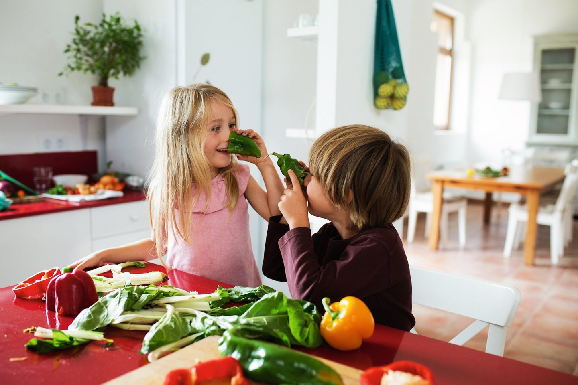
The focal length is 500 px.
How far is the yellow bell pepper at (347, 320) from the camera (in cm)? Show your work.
Opposite edges: (320, 323), (374, 323)
Physical size ≈ 9.9 cm
Apparent size = 374 - 320 = 54 px
Distance = focal length · physical size / apparent size = 500 · 9.9 / 54 = 91.7 cm
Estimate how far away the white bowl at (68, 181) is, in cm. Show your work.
Opposite edges: (53, 180), (87, 180)
Physical size ≈ 20.0 cm
Apparent size = 87 - 53 = 34 px
Distance = focal length · physical size / apparent size = 500 · 20.0 / 34 = 294.1 cm
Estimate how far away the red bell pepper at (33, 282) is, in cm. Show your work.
Opposite edges: (16, 297), (61, 272)
Physical size ≈ 12.0 cm
Apparent size = √((61 - 16)² + (297 - 272)²) = 51 px
Distance = focal length · physical size / apparent size = 500 · 12.0 / 51 = 117.6 cm
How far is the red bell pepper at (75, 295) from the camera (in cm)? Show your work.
Opposite edges: (45, 296), (97, 296)
Physical size ≈ 11.2 cm
Apparent size = 97 - 45 = 52 px
Distance = focal length · physical size / apparent size = 500 · 11.2 / 52 = 107.7 cm
